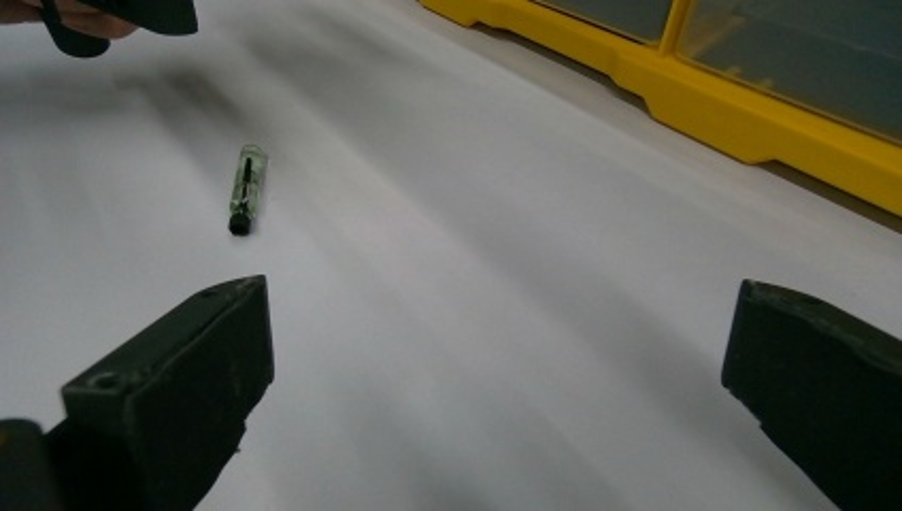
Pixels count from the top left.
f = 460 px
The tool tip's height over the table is 4.7 centimeters.
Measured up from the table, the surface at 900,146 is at 2.4 centimeters.
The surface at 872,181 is 1.5 centimeters above the table.
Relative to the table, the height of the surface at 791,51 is 4.3 centimeters.
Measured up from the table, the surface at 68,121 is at 0.0 centimeters.
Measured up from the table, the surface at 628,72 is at 1.7 centimeters.
